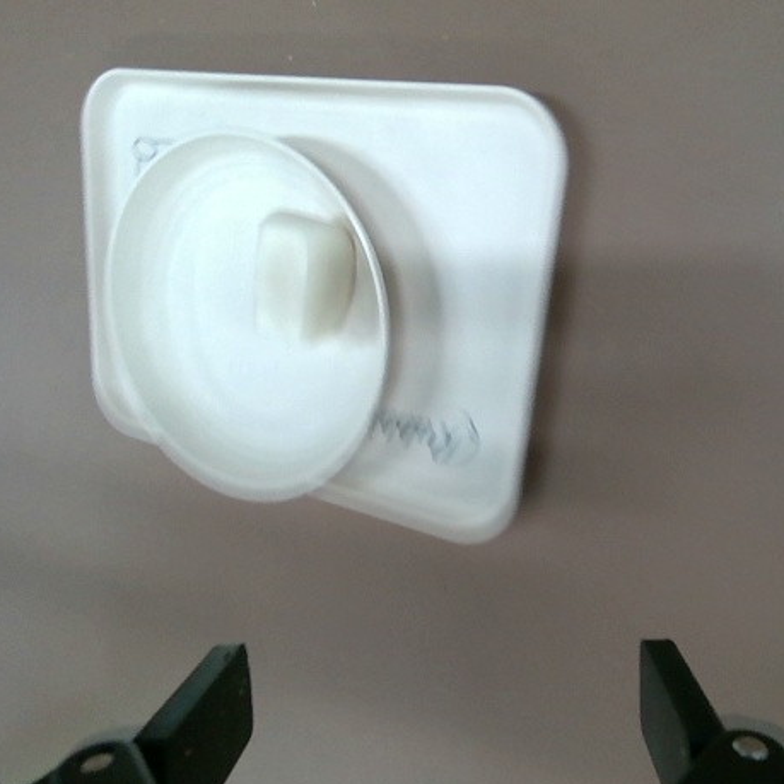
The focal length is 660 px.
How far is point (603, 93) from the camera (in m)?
0.288
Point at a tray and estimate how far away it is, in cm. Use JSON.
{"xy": [485, 222], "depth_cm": 31.8}
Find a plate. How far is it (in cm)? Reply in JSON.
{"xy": [195, 342], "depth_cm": 40.8}
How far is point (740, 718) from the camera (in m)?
0.323
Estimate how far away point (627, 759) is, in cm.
35.5
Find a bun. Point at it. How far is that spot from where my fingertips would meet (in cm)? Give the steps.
Where the fingertips would meet: at (445, 653), depth ≈ 16.4 cm
Bun: at (303, 275), depth ≈ 35.0 cm
Ahead = object depth - fingertip depth = 35.0 - 16.4 = 18.6 cm
Right of the fingertips ≈ -8.8 cm
Down from the fingertips ≈ -13.2 cm
Distance = √(ahead² + right² + down²) = √(18.6² + (-8.8)² + (-13.2)²) = 24.4 cm
